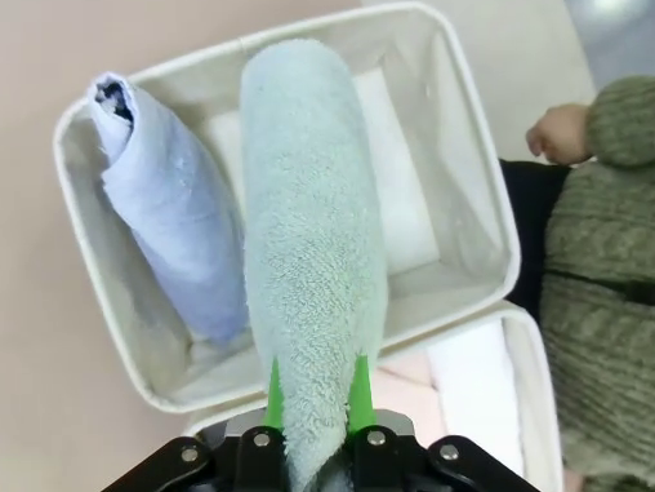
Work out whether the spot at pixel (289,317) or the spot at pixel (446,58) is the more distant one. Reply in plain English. Looks like the spot at pixel (446,58).
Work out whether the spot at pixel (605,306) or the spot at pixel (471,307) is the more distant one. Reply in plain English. Looks like the spot at pixel (605,306).
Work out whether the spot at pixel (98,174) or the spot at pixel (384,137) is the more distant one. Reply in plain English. Looks like the spot at pixel (384,137).
